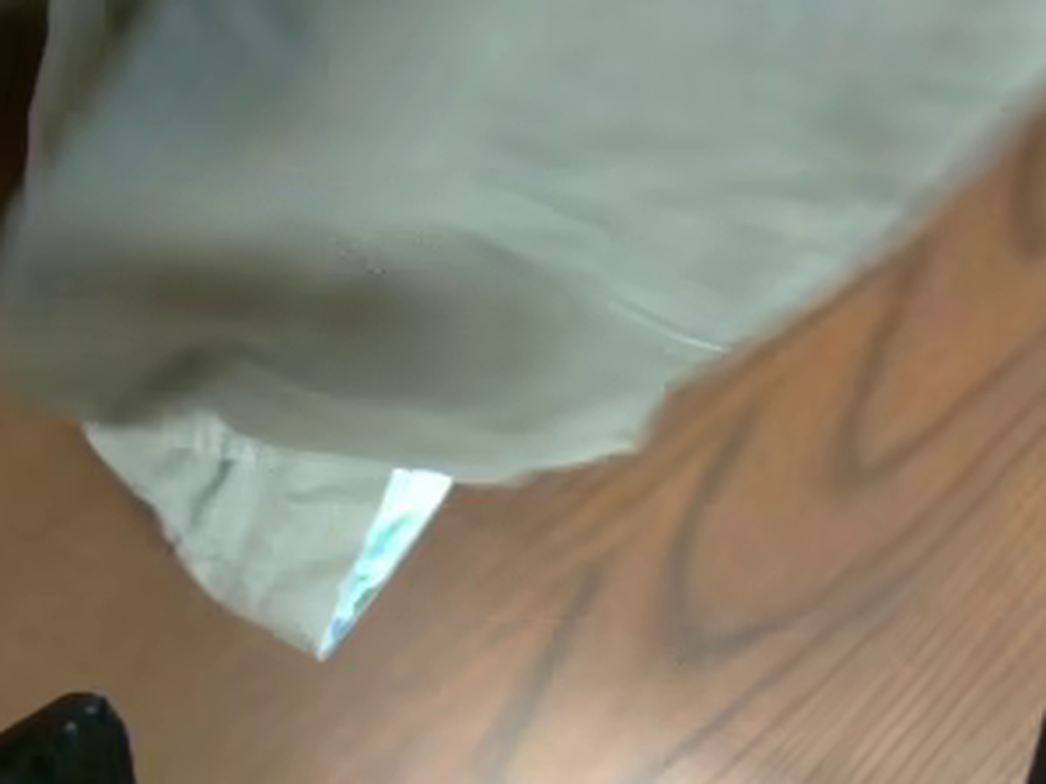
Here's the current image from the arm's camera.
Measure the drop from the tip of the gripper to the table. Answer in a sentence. To bring its tips level with the table, the hand must descend 33.2 centimeters.
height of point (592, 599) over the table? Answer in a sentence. Point (592, 599) is 0.0 centimeters above the table.
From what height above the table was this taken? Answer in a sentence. The camera is 43.1 centimeters above the table.
